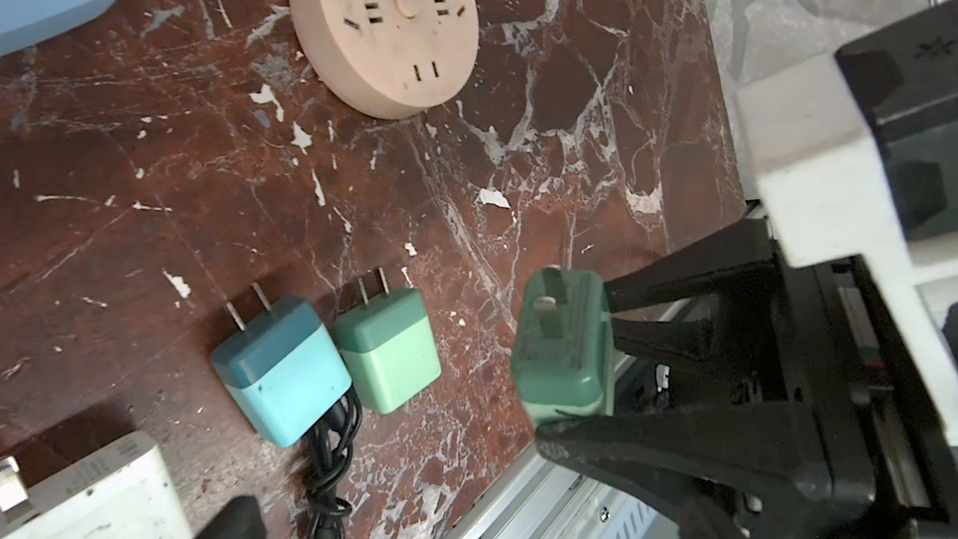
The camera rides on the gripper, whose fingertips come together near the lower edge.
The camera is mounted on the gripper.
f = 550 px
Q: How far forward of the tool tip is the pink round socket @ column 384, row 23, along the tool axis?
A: 8.7 in more.
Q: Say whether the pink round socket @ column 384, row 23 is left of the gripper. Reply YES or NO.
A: YES.
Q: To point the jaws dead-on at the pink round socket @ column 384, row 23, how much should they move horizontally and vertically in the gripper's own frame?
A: It's 1.7 in left and 1.9 in up.
